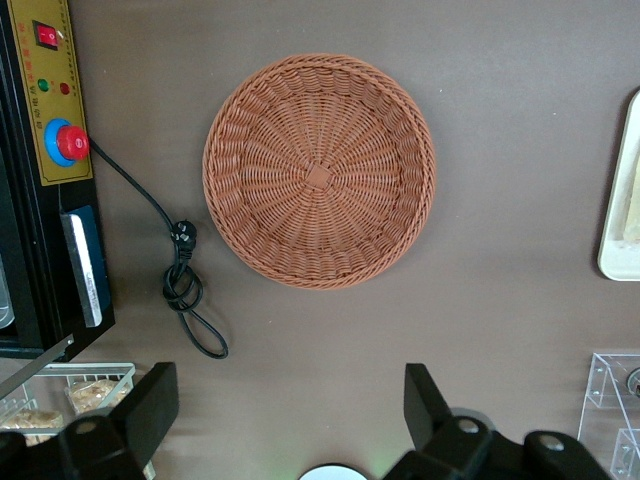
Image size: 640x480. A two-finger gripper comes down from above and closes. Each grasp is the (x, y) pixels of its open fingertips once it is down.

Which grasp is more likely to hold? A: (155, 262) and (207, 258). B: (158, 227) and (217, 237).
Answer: A

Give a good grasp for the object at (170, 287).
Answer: [[160, 264], [198, 263]]

